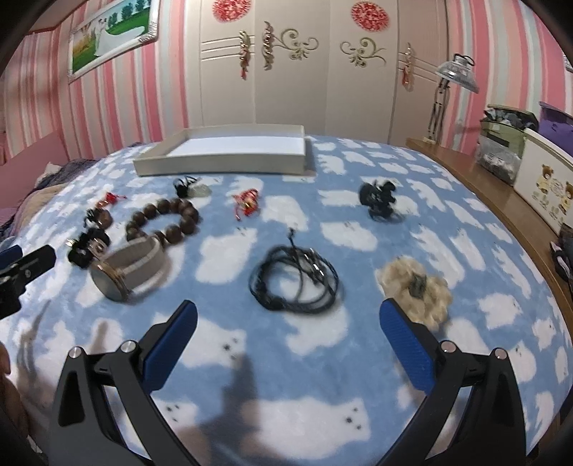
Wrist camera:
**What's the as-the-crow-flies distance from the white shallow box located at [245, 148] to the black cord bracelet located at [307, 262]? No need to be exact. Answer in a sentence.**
Taking depth into account, the white shallow box located at [245, 148] and the black cord bracelet located at [307, 262] are 35 cm apart.

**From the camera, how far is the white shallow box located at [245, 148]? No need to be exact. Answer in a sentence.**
The distance between the camera and the white shallow box located at [245, 148] comes out to 45 cm.

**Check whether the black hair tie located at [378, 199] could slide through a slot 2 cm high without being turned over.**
No

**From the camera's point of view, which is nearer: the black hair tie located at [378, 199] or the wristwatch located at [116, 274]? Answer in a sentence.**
Of the black hair tie located at [378, 199] and the wristwatch located at [116, 274], the shallower in depth is the wristwatch.

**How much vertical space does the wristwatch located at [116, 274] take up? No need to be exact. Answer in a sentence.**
As it sits, the wristwatch located at [116, 274] is 3 cm tall.

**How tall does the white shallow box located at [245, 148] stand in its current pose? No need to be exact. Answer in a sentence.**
In this pose, the height of the white shallow box located at [245, 148] is 3 cm.

